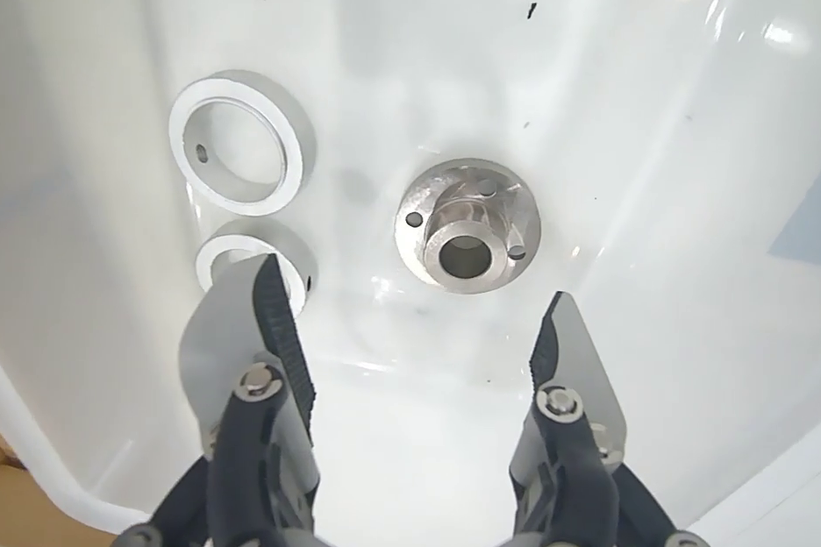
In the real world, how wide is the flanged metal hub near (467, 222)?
around 5.4 cm
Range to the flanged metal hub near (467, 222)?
around 14.2 cm
